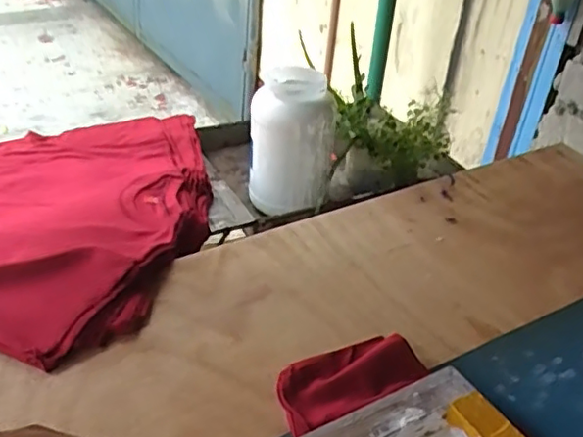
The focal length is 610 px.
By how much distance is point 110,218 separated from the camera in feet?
3.057

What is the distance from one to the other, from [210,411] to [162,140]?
649 mm

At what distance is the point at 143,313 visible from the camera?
0.782 m

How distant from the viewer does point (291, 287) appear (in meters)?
0.843

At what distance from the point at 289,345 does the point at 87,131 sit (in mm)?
660

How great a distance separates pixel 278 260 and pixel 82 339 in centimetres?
29.2

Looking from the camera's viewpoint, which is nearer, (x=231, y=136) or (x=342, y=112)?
(x=342, y=112)

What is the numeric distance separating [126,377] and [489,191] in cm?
70.3

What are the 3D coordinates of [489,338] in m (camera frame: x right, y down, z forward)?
(0.260, 0.157, 0.797)

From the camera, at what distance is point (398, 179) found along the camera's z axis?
1.189 meters

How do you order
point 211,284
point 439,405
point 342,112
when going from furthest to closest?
point 342,112, point 211,284, point 439,405

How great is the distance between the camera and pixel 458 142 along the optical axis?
1.805 meters

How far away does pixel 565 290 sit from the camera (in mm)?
883

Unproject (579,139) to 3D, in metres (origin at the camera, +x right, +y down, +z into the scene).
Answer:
(0.647, -0.177, 1.360)

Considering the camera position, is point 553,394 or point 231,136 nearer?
point 553,394

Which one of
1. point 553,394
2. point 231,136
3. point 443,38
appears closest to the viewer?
point 553,394

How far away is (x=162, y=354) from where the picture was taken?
0.748 m

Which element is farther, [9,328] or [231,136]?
[231,136]

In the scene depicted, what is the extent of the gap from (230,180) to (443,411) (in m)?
0.723

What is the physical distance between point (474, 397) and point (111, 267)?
0.477m

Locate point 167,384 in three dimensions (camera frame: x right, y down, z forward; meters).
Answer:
(-0.144, 0.193, 0.711)

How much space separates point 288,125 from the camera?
105.1 cm

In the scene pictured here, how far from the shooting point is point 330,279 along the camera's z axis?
87.4 centimetres
